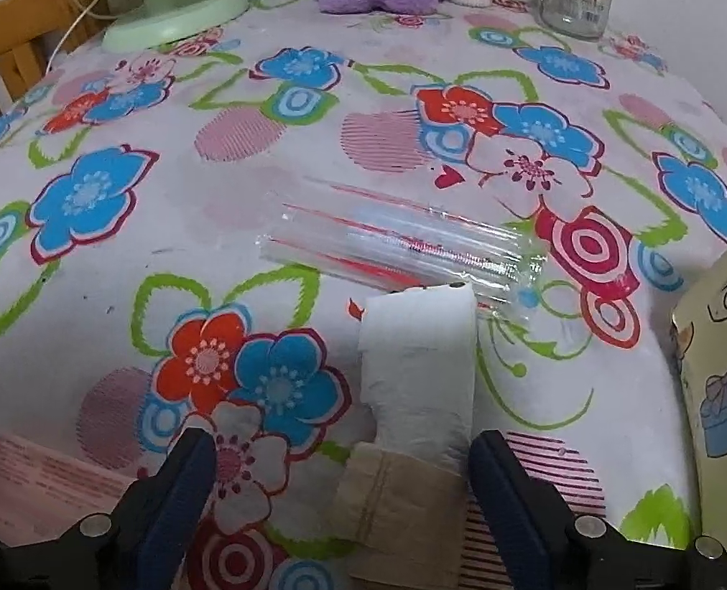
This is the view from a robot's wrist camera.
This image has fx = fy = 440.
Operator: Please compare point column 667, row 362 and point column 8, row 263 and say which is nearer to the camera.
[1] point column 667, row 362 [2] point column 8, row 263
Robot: 1
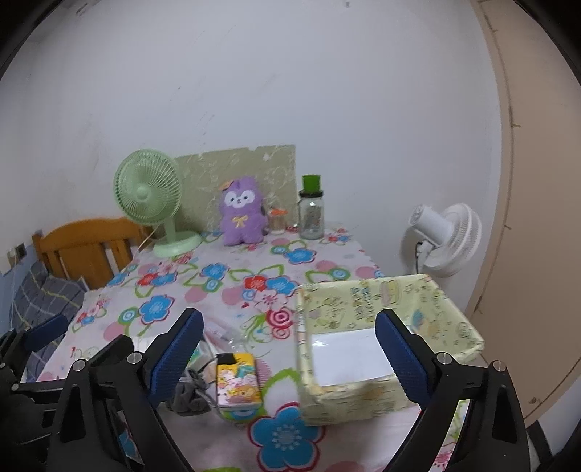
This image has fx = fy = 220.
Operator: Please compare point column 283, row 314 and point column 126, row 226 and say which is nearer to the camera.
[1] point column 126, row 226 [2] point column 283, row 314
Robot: 2
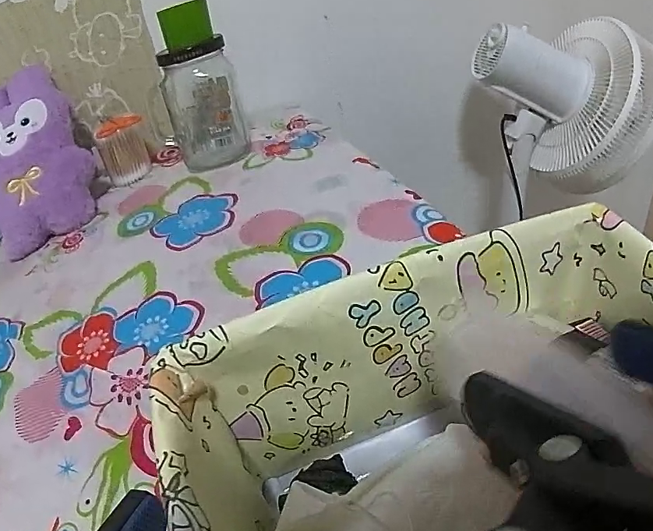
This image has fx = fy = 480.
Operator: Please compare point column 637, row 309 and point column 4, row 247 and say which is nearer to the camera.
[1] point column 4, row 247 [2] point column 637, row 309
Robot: 2
